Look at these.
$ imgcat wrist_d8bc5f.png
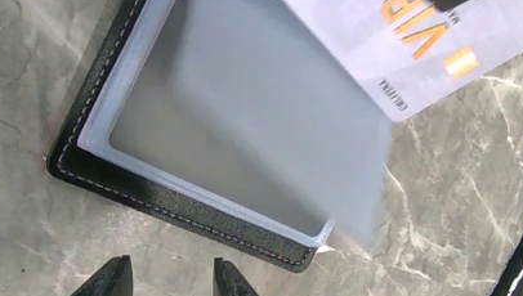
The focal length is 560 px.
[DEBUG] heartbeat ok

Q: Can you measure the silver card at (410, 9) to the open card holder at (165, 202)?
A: Best guess: 90 millimetres.
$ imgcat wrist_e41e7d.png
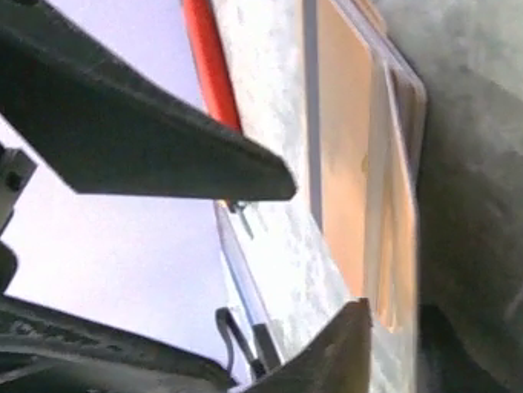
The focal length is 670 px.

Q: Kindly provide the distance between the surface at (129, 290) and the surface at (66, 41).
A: 577 millimetres or so.
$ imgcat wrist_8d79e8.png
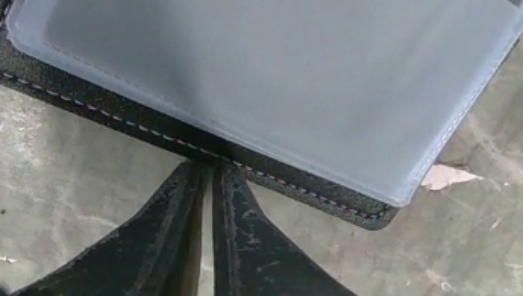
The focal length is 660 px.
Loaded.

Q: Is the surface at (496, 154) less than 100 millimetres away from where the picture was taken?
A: No.
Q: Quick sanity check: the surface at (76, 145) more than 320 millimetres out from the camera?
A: No.
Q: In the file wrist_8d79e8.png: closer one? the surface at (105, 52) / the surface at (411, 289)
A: Looks like the surface at (105, 52).
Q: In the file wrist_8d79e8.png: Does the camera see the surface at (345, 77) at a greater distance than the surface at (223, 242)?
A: Yes.
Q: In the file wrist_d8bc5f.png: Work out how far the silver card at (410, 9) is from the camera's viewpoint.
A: 166 millimetres from the camera.
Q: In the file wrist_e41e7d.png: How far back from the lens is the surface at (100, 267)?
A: It's 712 millimetres away.
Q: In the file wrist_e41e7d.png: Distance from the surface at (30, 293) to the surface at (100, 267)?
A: Somewhere around 67 millimetres.
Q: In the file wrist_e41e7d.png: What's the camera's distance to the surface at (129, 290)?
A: It's roughly 734 millimetres from the lens.
